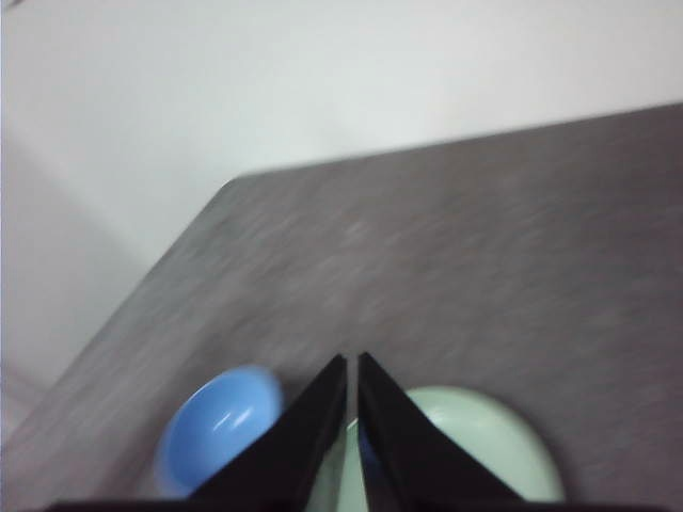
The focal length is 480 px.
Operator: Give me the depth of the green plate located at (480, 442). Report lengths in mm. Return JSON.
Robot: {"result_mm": 403}
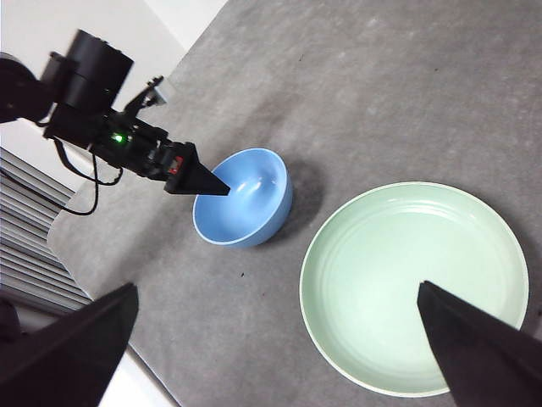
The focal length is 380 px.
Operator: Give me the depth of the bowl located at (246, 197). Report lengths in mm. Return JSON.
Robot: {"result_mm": 522}
